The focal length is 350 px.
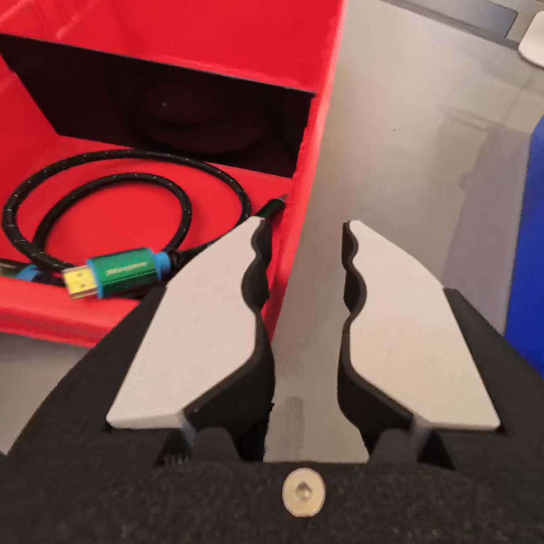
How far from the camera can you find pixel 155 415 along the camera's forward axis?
0.218 ft

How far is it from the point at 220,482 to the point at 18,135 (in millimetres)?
279

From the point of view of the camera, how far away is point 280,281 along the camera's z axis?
0.437 feet

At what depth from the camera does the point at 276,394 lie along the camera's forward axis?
193 millimetres

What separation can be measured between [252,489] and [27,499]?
0.034m

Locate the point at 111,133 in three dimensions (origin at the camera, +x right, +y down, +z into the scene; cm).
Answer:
(-11.6, -10.3, 26.4)

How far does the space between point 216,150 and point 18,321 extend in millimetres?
158

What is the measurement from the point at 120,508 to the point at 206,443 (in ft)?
0.046

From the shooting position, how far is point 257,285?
100 millimetres

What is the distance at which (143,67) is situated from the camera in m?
0.208

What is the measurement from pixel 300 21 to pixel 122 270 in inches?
10.05

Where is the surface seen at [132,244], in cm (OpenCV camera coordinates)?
(-8.8, -1.9, 23.4)

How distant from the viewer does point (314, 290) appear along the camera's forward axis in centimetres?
22.4

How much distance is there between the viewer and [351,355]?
74 millimetres

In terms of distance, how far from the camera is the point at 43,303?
0.154m

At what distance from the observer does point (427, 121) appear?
0.311m

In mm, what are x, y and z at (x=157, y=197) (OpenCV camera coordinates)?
(-79, -53, 253)
